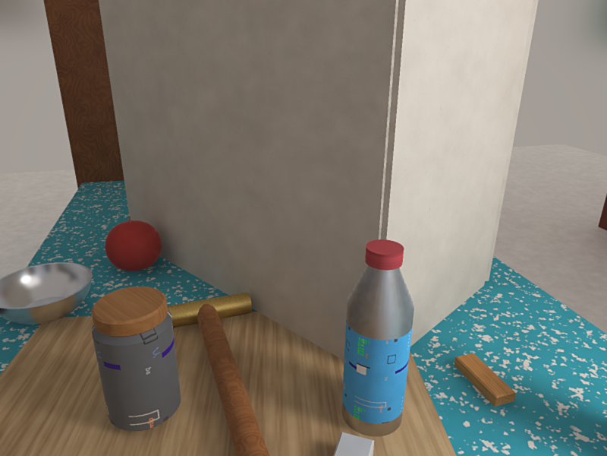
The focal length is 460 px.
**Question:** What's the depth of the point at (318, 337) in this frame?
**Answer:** roughly 52.7 centimeters

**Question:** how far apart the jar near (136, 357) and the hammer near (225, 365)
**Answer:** roughly 10.3 centimeters

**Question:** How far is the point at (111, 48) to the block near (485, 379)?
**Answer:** roughly 65.1 centimeters

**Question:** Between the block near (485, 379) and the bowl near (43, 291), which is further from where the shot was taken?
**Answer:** the bowl

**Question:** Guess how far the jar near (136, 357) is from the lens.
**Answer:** roughly 38.0 centimeters

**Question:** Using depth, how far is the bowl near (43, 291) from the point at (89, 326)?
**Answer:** roughly 10.8 centimeters

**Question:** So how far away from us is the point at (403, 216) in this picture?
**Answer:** roughly 43.8 centimeters

